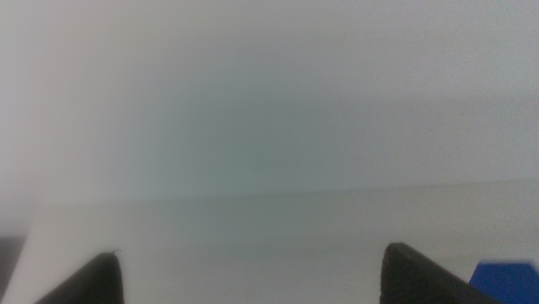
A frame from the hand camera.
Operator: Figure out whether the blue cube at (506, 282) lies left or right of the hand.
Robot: Right.
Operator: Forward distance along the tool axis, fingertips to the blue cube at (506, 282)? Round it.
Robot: About 20 cm.
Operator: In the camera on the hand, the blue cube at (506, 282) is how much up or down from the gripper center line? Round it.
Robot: 16 cm down.
